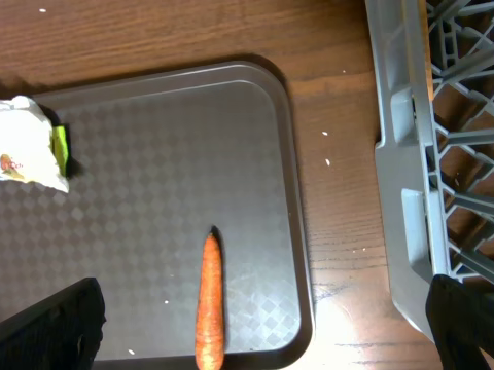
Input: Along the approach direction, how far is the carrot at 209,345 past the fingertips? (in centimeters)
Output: Roughly 14.9 cm
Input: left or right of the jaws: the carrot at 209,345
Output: Left
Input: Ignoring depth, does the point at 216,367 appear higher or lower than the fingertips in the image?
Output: Lower
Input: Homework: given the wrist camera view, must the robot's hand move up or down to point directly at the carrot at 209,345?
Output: Down
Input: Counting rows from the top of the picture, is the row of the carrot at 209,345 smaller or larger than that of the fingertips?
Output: Larger
